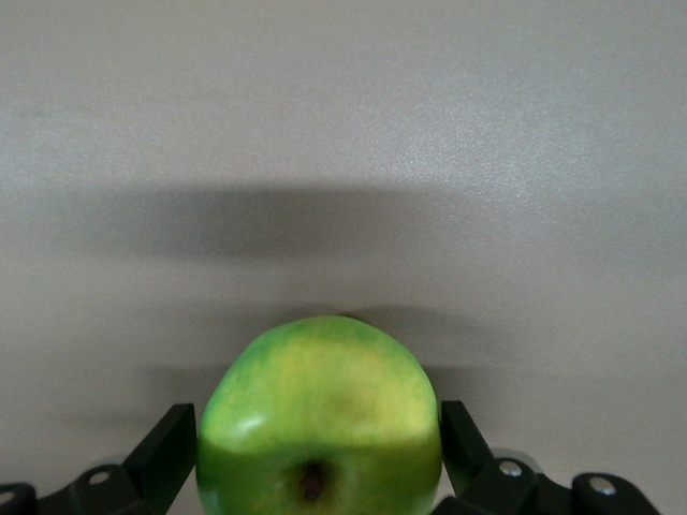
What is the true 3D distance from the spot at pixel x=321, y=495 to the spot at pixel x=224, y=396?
3.9cm

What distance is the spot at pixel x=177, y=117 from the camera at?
16.3cm

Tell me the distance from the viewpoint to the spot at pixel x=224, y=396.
12.0cm

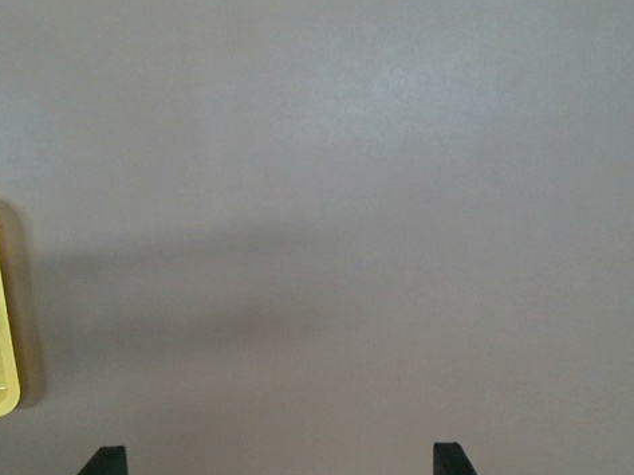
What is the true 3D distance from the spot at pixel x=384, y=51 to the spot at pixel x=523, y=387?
43.6cm

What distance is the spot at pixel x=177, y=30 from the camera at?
57.5cm

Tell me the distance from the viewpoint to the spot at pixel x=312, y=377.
63.6cm

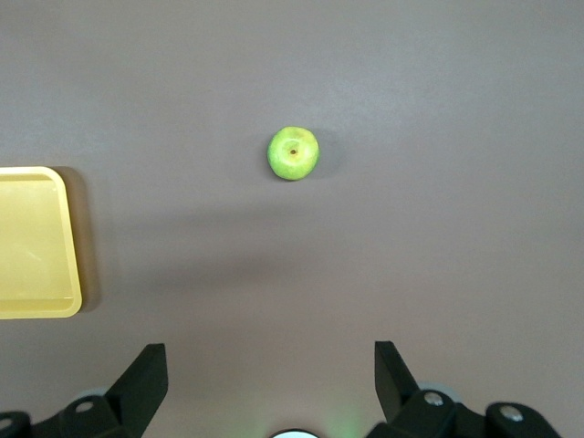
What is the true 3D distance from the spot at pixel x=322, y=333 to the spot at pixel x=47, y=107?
60.7cm

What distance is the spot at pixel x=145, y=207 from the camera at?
60.5cm

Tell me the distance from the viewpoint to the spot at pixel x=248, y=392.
66.8cm

